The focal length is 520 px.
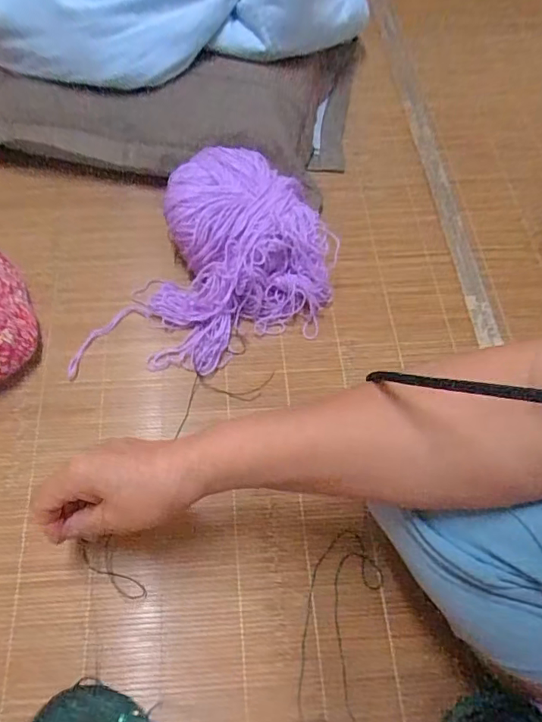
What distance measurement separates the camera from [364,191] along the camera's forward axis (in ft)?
2.203

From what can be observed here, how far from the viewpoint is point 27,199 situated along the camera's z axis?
0.605 metres

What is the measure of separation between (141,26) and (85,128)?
0.121 metres

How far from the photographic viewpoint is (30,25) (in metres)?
0.574

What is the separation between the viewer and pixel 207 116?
649 mm

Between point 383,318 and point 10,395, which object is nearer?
point 10,395

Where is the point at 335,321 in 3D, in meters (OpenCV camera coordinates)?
(0.067, -0.039, 0.566)

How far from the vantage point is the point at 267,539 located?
436 mm

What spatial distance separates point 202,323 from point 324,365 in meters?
0.134

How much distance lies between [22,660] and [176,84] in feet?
2.026

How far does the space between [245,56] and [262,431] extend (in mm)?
523

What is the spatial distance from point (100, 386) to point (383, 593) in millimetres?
323

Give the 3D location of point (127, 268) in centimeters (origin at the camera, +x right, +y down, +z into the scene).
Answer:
(-16.3, -10.2, 58.1)

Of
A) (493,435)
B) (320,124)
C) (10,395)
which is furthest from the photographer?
(320,124)

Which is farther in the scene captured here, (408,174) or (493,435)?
(408,174)

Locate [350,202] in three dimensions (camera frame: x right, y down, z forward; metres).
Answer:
(0.094, -0.188, 0.659)

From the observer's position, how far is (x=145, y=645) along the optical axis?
380mm

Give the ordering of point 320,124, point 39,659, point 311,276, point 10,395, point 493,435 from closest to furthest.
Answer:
1. point 493,435
2. point 39,659
3. point 10,395
4. point 311,276
5. point 320,124

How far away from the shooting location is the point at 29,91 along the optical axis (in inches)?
24.01

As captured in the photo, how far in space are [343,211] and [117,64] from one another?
0.301 metres

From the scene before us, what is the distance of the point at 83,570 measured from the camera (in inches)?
15.87

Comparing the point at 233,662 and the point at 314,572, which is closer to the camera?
the point at 233,662

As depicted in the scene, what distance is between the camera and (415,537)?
1.125 feet
